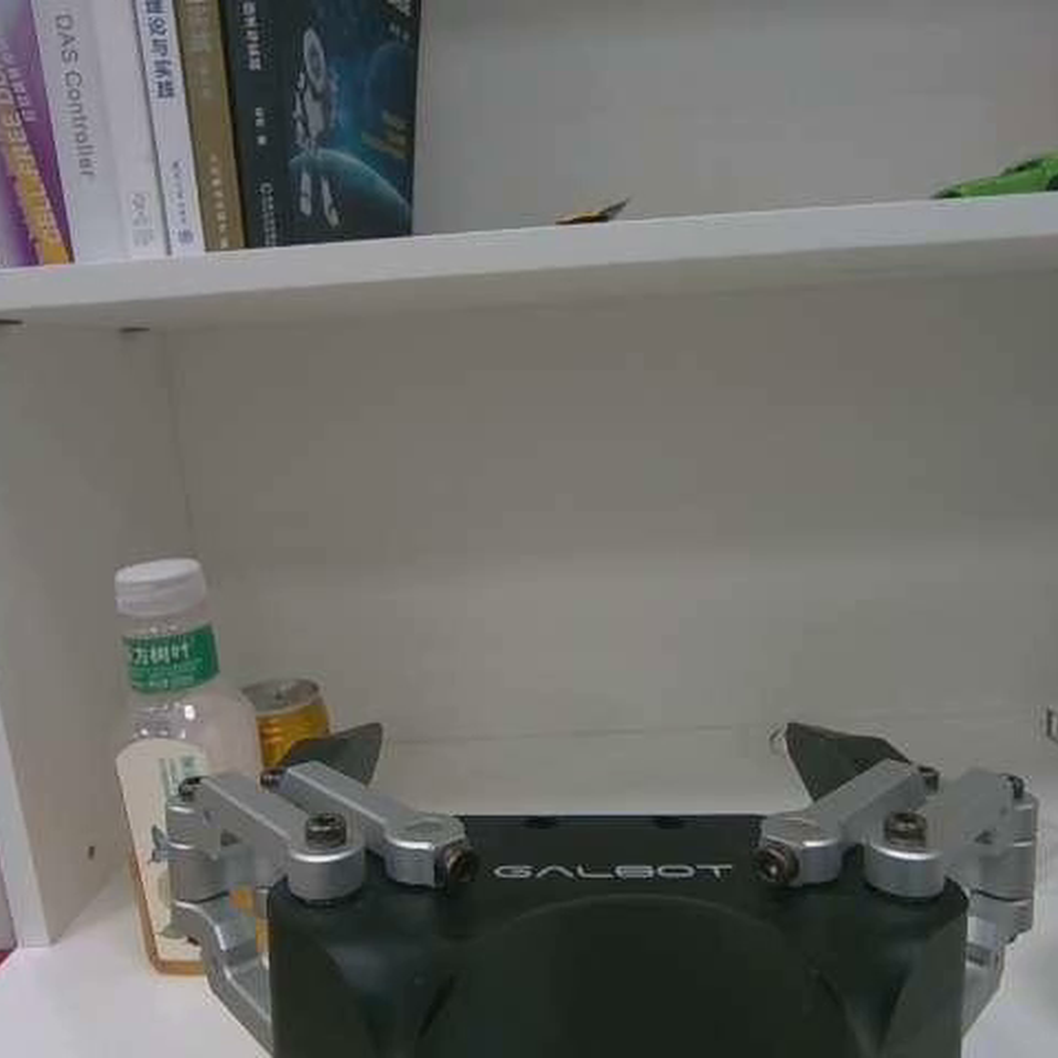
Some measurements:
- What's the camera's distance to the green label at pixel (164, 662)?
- It's roughly 41.1 cm from the lens.
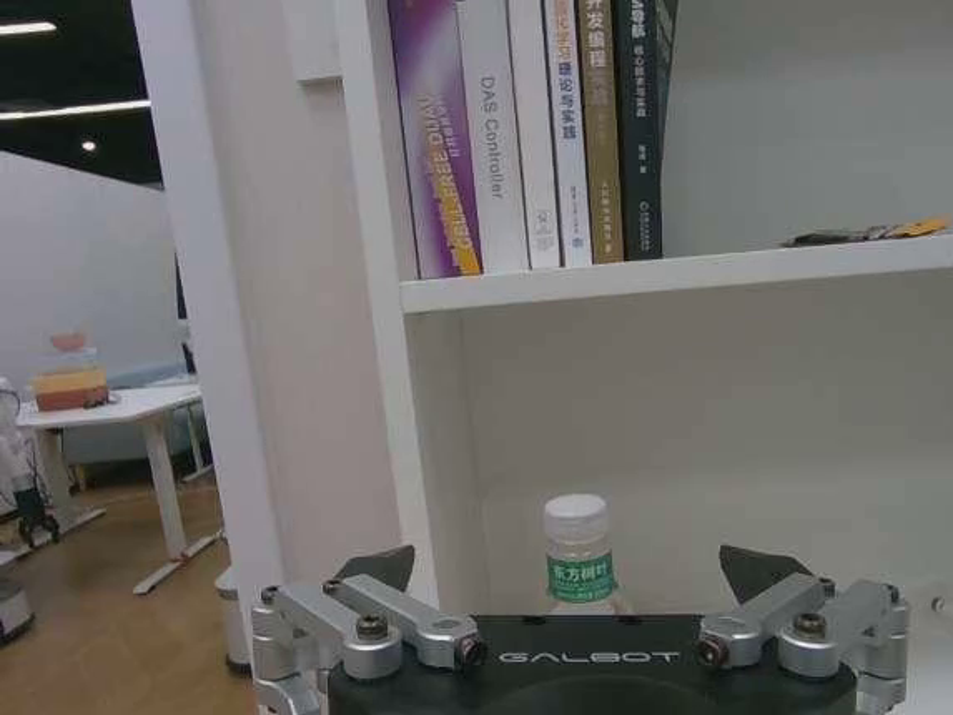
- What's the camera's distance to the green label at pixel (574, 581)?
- It's roughly 39.6 cm from the lens.
